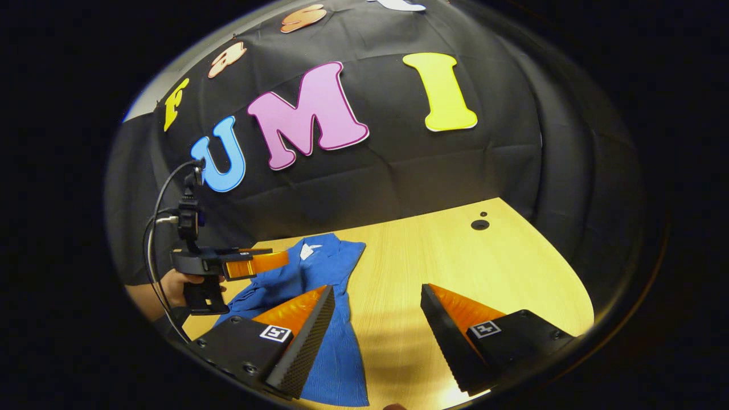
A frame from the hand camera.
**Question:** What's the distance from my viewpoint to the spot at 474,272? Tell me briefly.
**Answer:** About 31.3 cm from the camera.

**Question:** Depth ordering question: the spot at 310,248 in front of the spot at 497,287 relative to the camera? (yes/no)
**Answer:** No

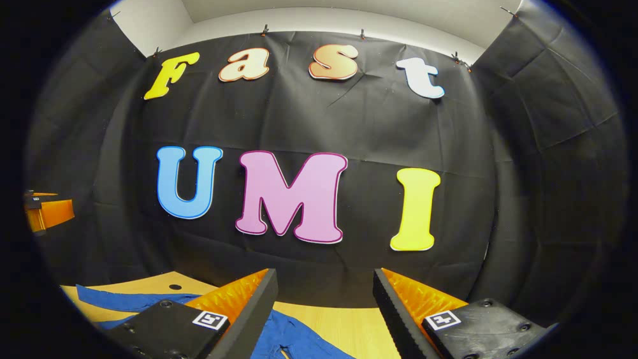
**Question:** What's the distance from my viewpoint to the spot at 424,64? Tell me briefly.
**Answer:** About 69.8 cm from the camera.

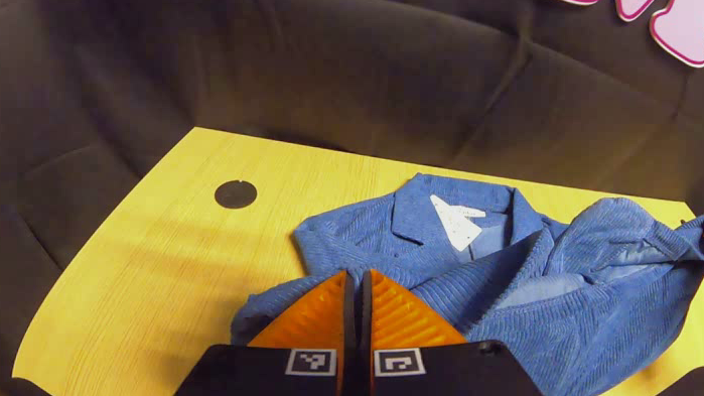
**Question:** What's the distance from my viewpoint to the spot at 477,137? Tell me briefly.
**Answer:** About 42.8 cm from the camera.

